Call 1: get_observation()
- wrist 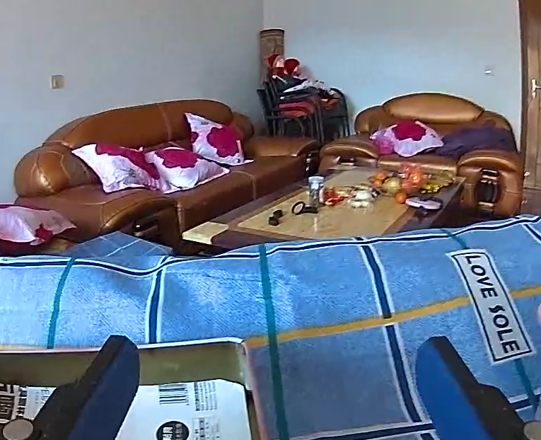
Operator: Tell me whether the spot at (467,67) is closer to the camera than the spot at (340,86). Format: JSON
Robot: {"answer": true}
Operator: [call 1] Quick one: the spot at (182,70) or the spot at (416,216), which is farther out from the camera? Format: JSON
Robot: {"answer": "spot at (182,70)"}
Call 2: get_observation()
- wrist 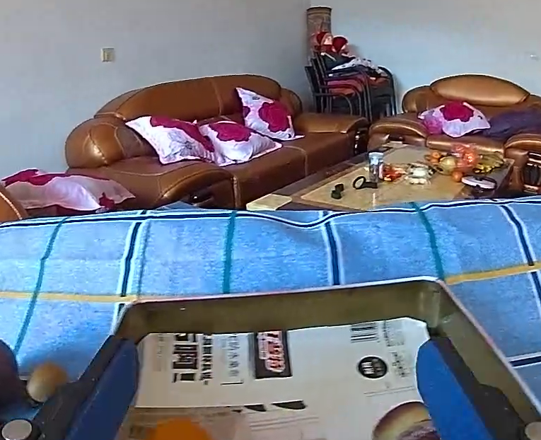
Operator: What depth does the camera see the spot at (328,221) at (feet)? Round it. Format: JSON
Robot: {"answer_ft": 1}
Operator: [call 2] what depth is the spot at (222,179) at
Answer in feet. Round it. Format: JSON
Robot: {"answer_ft": 7}
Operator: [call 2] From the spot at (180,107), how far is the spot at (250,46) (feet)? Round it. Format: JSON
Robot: {"answer_ft": 4}
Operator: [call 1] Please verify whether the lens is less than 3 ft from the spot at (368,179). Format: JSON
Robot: {"answer": false}
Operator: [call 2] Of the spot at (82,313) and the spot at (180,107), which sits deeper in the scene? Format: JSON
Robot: {"answer": "spot at (180,107)"}
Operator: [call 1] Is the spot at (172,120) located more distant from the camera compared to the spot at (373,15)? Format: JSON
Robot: {"answer": false}
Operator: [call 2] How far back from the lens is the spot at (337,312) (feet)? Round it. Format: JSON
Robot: {"answer_ft": 1}
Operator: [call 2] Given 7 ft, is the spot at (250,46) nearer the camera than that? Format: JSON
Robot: {"answer": false}
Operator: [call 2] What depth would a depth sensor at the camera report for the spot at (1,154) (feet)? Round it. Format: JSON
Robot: {"answer_ft": 7}
